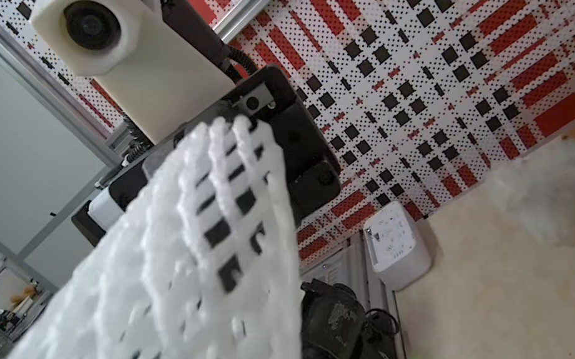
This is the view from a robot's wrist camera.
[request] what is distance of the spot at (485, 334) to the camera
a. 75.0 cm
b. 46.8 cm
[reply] b.
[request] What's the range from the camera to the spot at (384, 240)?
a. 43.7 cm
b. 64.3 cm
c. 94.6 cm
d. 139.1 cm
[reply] b.
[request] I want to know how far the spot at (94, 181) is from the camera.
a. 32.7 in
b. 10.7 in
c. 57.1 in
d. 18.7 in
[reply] a.
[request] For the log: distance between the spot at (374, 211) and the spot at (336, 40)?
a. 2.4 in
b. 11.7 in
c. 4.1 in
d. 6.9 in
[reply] b.
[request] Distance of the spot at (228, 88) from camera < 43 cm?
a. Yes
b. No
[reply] a.
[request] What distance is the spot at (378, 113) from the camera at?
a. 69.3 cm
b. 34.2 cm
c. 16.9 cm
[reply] a.
